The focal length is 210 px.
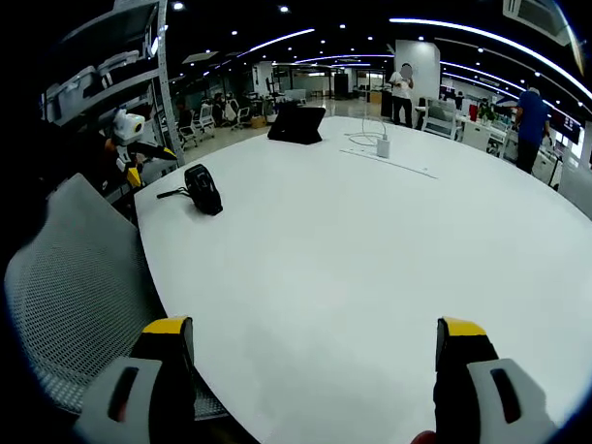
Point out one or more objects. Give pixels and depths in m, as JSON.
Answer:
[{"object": "tape measure", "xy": [202, 189], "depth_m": 0.363}]

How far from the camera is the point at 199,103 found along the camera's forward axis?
4688 millimetres

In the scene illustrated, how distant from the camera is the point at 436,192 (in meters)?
0.381

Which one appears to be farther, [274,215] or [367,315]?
[274,215]

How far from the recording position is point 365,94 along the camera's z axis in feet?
16.961

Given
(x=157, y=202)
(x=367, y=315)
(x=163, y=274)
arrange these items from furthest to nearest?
(x=157, y=202)
(x=163, y=274)
(x=367, y=315)

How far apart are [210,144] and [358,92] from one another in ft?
16.120

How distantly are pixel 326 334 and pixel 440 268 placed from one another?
0.591 ft

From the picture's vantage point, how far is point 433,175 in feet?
1.460

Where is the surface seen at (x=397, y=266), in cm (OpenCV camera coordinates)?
(13.3, 5.8, 24.3)

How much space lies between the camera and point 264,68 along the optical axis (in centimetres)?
507.9

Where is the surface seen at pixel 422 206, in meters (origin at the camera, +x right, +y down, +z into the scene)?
(0.242, -0.030, 0.340)

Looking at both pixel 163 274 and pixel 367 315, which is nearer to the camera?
pixel 367 315

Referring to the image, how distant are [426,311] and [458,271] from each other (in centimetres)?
9.0

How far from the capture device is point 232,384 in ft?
0.479

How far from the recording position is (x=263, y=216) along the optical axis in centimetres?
35.9

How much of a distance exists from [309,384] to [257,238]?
0.721 ft

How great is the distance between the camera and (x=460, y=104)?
11.304 feet
